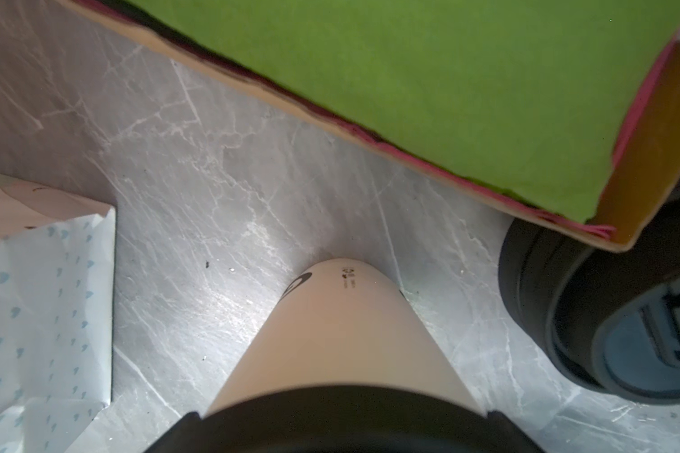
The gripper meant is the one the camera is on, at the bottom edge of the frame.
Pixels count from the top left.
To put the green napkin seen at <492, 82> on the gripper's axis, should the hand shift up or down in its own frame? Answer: up
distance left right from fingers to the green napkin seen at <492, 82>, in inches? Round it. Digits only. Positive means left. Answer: -2
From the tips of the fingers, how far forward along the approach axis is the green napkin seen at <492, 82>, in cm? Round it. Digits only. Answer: 4
